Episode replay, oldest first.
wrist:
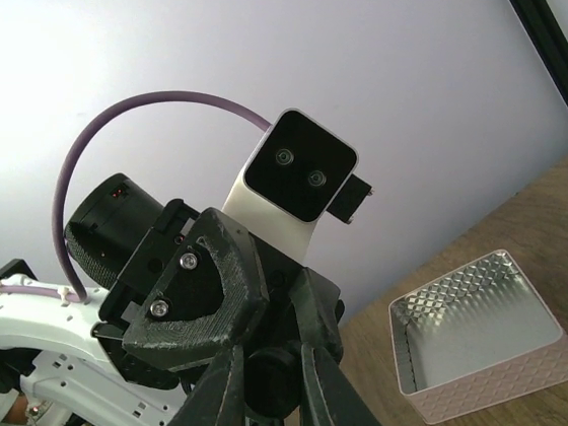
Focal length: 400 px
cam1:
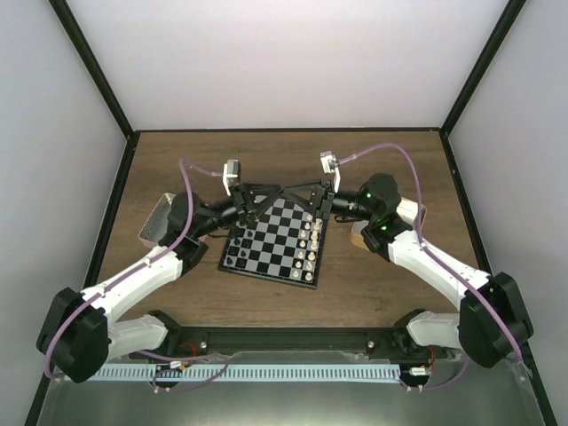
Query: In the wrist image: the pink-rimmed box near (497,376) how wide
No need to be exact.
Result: The real width of the pink-rimmed box near (497,376) is roughly 8 in.
